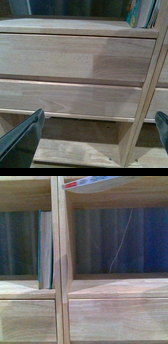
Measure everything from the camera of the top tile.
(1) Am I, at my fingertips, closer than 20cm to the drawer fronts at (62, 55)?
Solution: No.
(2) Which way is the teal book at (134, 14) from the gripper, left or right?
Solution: Hmm, right.
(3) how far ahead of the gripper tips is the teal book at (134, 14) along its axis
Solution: 13.8in ahead.
